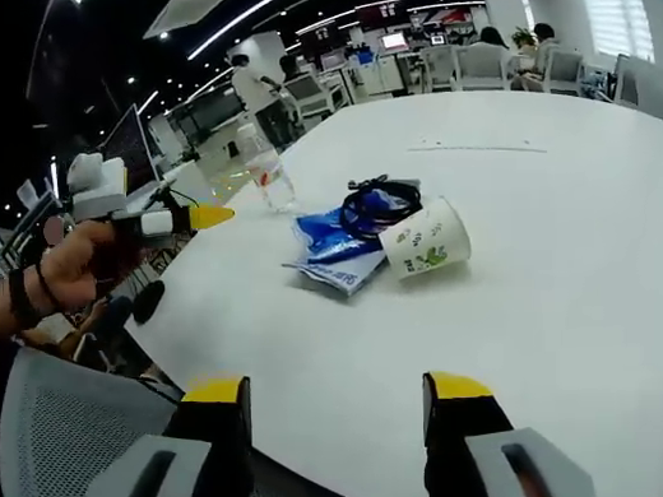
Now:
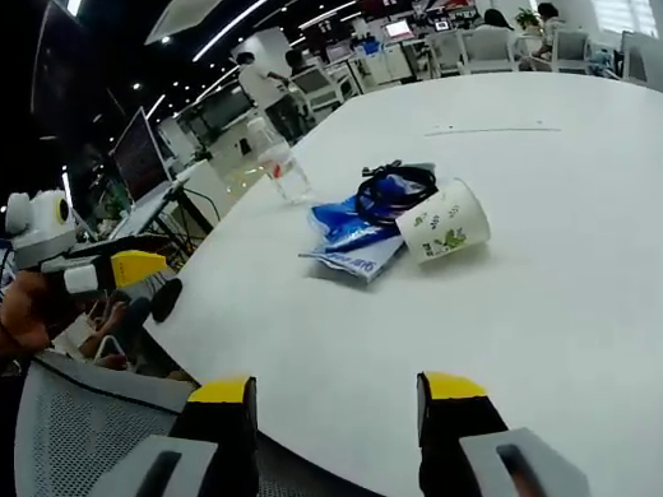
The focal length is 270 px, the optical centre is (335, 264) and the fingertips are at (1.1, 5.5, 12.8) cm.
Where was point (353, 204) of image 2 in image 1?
[338, 216]
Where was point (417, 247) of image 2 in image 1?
[399, 263]
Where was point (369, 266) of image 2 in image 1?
[350, 280]
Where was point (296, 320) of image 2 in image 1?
[278, 329]
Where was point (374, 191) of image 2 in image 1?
[358, 205]
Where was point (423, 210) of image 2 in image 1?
[406, 227]
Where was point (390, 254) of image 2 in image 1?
[372, 268]
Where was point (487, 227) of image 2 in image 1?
[469, 246]
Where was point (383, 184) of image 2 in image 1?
[368, 198]
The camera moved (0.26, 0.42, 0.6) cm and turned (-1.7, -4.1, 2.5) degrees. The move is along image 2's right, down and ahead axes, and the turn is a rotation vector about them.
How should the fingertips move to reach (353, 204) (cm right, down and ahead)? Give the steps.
Same point in image 1: (338, 216)
Lens distortion: small
Without the rotation = (338, 216) rotated by (1.7, 4.1, -2.5) degrees = (355, 207)
Shift in y = 207 - 204 = 3 px, too small to triangulate
Estimated depth ~ 35.3 cm
Right of the camera ~ 2.5 cm
Down from the camera ~ -8.0 cm
From the fingertips = (right, down, depth) - fingertips = (2.5, -8.0, 35.3) - (1.1, 5.5, 12.8) = (1.4, -13.5, 22.5) cm
If I closed now, would that point be between the fingertips? no
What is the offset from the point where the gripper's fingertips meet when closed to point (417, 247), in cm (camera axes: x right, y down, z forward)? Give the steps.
Same point in image 1: (399, 263)
Lens distortion: small
Without the rotation = (399, 263) rotated by (1.7, 4.1, -2.5) degrees = (420, 252)
Shift in y = 252 - 247 = 5 px, too small to triangulate
Estimated depth ~ 24.4 cm
Right of the camera ~ 7.7 cm
Down from the camera ~ -1.6 cm
From the fingertips = (right, down, depth) - fingertips = (7.7, -1.6, 24.4) - (1.1, 5.5, 12.8) = (6.6, -7.1, 11.6) cm
If I closed now, would that point be between the fingertips? no
